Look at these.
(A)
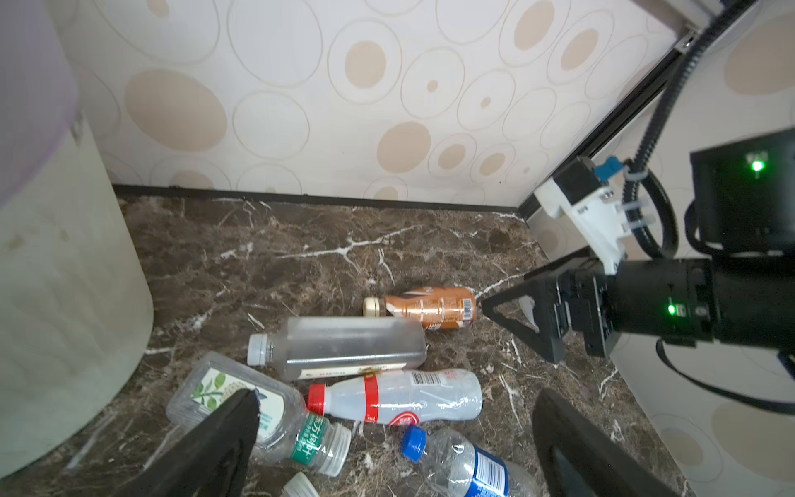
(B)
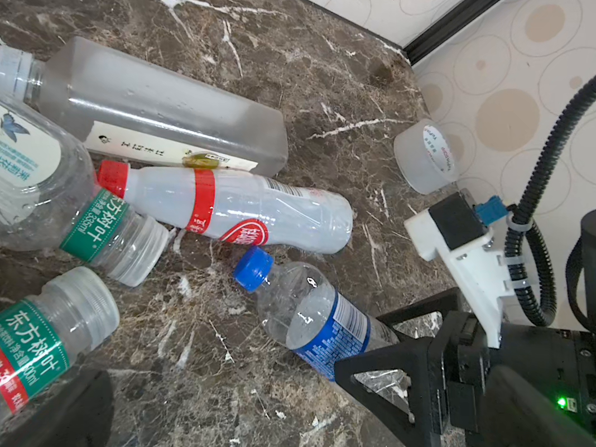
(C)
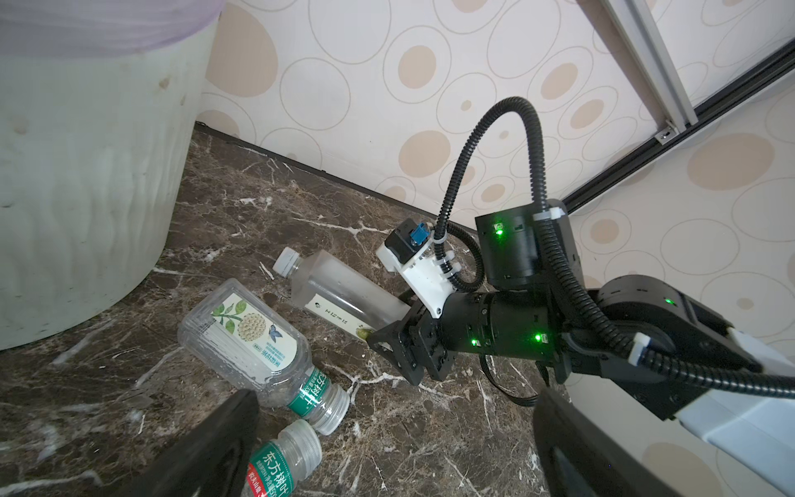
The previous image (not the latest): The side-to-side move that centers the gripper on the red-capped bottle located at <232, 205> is 4.2 cm to the left.
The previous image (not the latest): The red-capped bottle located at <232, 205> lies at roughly 27.3 cm from the camera.
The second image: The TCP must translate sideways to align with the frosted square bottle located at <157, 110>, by 9.1 cm to the left.
